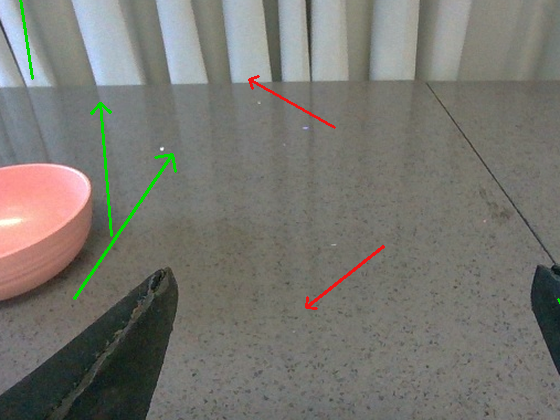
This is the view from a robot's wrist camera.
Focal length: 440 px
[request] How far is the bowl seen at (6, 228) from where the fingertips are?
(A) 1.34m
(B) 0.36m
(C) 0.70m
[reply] B
